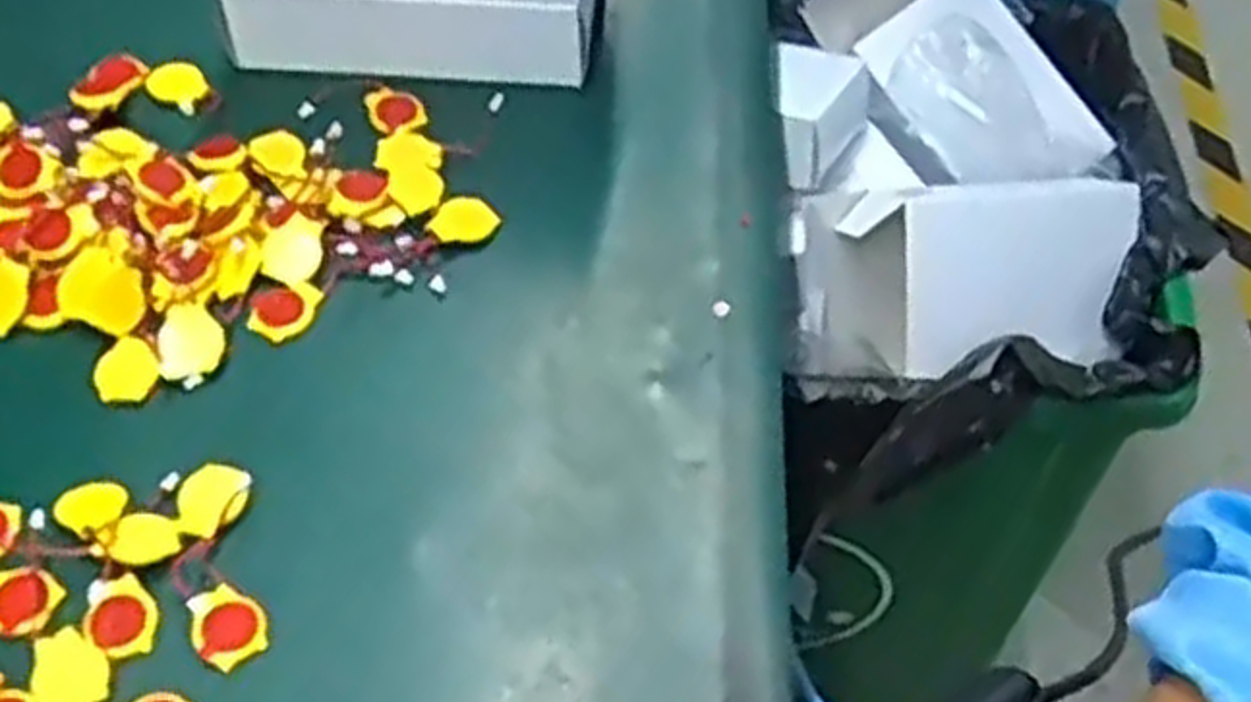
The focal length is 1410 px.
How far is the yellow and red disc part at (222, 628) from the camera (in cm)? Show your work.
Edge pixels: (224, 582), (224, 673)
Actual span ≈ 2.6 cm
Span in the image = 673 − 582 = 91 px
Distance = focal length × actual span ÷ span in the image = 1410 × 2.6 ÷ 91 = 40.3 cm
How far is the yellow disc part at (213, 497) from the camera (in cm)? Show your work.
Edge pixels: (208, 463), (208, 541)
Actual span ≈ 2.4 cm
Span in the image = 541 − 463 = 78 px
Distance = focal length × actual span ÷ span in the image = 1410 × 2.4 ÷ 78 = 43.4 cm
